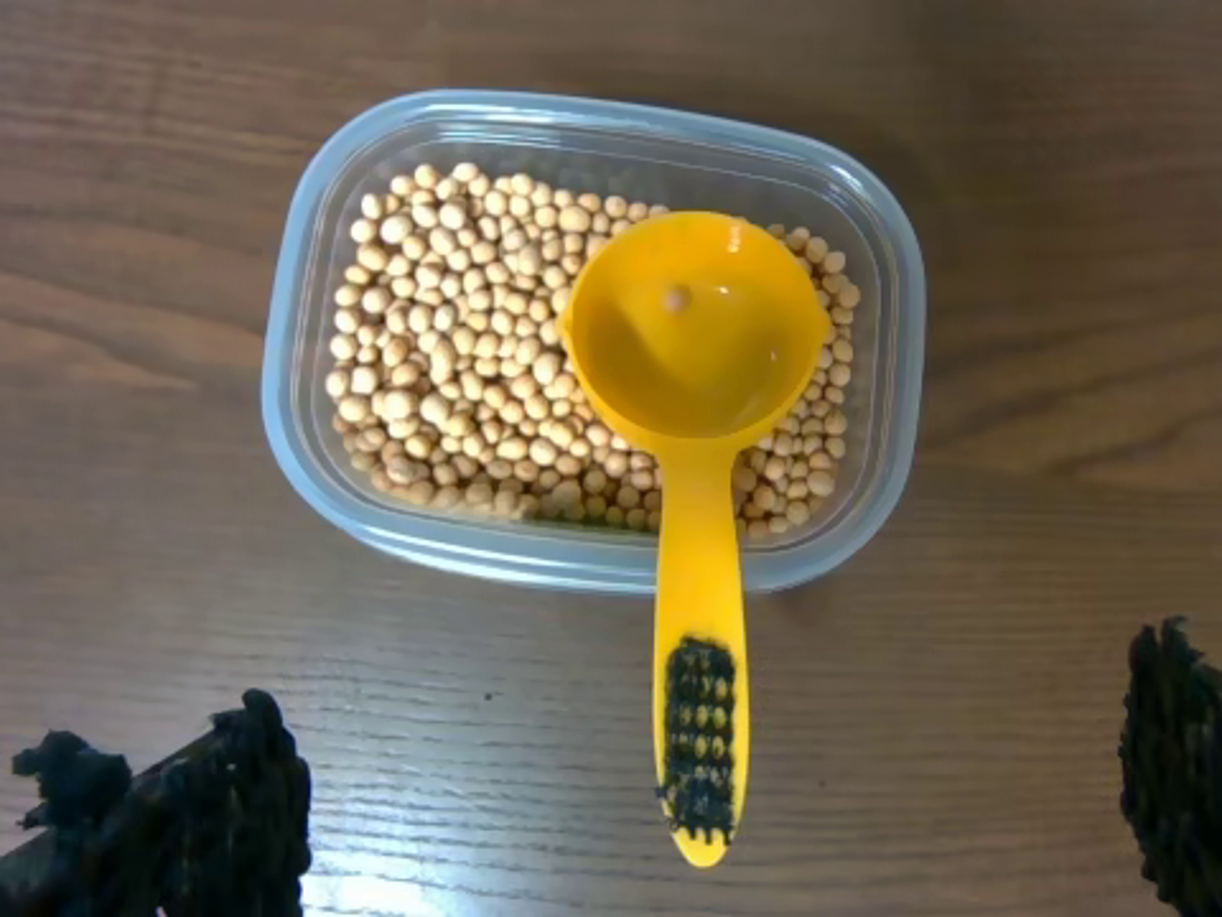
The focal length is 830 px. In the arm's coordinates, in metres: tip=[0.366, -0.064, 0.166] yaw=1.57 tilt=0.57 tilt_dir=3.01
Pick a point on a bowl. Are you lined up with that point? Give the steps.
Bowl: pixel (686, 161)
Going straight down, the gripper lands at: (647, 662)
Error right in the picture ~ 0.009 m
Error up in the picture ~ 0.130 m
Picture right, in the arm's axes = (cos(yaw), sin(yaw)) = (cos(1.57), sin(1.57)) = (0.001, 1.000)
Picture up, in the arm's axes = (-sin(yaw), cos(yaw)) = (-1.000, 0.001)
Move = error right * picture right + error up * picture up = 0.009 * (0.001, 1.000) + 0.130 * (-1.000, 0.001) = (-0.130, 0.009) m
Target = tip + move = (0.366, -0.064) + (-0.130, 0.009) = (0.236, -0.055) m
Length of the move = sqrt((-0.130)**2 + 0.009**2) = 0.130 m
Lined up (within 0.02 m)? 0.130 >= 0.02, so no
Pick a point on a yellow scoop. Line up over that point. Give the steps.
Yellow scoop: pixel (693, 319)
Going straight down, the gripper lands at: (647, 662)
Error right in the picture ~ 0.013 m
Error up in the picture ~ 0.090 m
Picture right, in the arm's axes = (cos(yaw), sin(yaw)) = (cos(1.57), sin(1.57)) = (0.001, 1.000)
Picture up, in the arm's axes = (-sin(yaw), cos(yaw)) = (-1.000, 0.001)
Move = error right * picture right + error up * picture up = 0.013 * (0.001, 1.000) + 0.090 * (-1.000, 0.001) = (-0.090, 0.013) m
Target = tip + move = (0.366, -0.064) + (-0.090, 0.013) = (0.276, -0.051) m
Length of the move = sqrt((-0.090)**2 + 0.013**2) = 0.091 m
Already lined up (within 0.02 m)? 0.091 >= 0.02, so no
